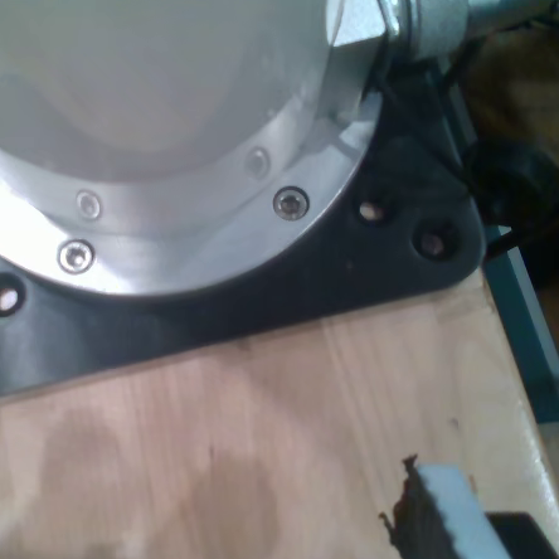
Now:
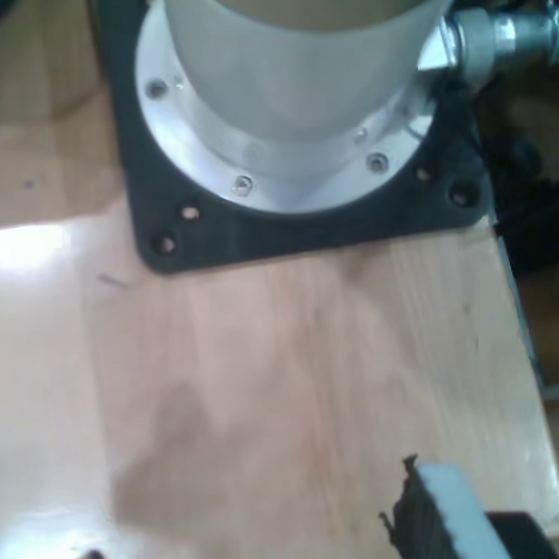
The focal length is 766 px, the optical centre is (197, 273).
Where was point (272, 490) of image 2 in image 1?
out of view
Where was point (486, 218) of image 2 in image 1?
[477, 274]
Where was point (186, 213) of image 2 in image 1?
[3, 300]
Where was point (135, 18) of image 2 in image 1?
out of view
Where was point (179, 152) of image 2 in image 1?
out of view
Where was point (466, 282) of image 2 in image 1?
[451, 381]
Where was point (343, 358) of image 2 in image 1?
[259, 523]
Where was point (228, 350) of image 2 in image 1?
[73, 523]
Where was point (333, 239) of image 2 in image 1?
[233, 326]
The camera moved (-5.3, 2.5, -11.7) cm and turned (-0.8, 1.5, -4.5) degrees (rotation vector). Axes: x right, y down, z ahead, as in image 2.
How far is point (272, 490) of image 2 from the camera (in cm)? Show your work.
Match in image 1: out of view, so can't triangulate
Depth ≈ 29.6 cm
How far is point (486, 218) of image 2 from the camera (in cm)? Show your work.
Match in image 1: (477, 274)
Lens distortion: small
With the camera's turn undone = (477, 274) rotated by (0.8, -1.5, 4.5) degrees = (454, 284)
Shift in y = 284 - 218 = 66 px
Pixels from centre = 284 - 273 = 11 px
Depth = (focal length × move down - pixels from centre × move ahead) / shift = (766 × 2.5 - 11 × (-11.7)) / 66 = (1915 - (-128.7)) / 66 = 2043.7 / 66 = 31.0 cm
